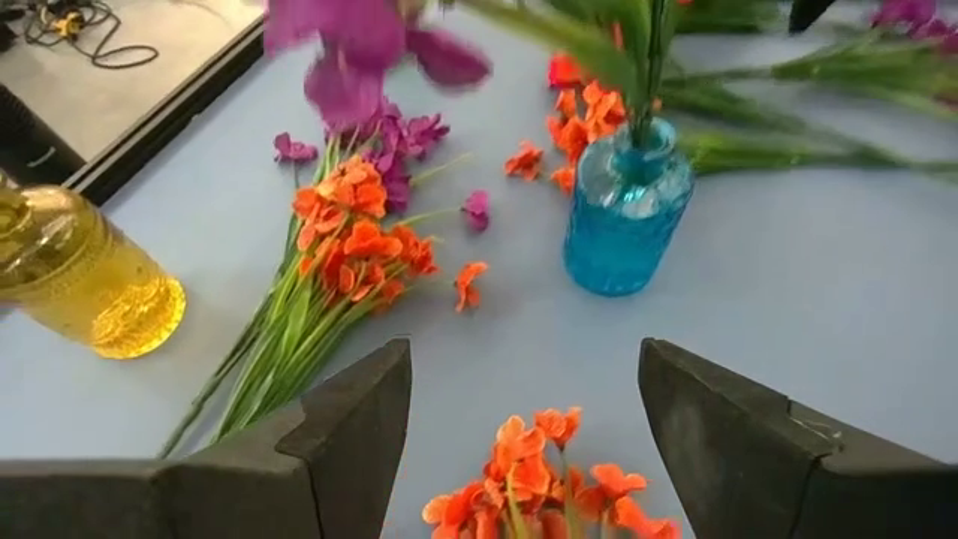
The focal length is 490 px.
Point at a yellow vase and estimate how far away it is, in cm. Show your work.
Position in the image: (75, 277)
Edge pixels: (48, 327), (107, 217)
Apparent span = √((107 - 48)² + (327 - 217)²) = 125 px
True span ≈ 6.8 cm
Depth = focal length · true span / apparent span = 490 · 6.8 / 125 = 26.7 cm
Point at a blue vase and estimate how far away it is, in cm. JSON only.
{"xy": [626, 210], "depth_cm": 25.1}
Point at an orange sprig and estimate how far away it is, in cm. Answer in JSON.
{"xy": [523, 479], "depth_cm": 23.8}
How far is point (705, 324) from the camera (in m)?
0.304
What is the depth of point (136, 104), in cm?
180.4
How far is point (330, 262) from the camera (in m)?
0.290
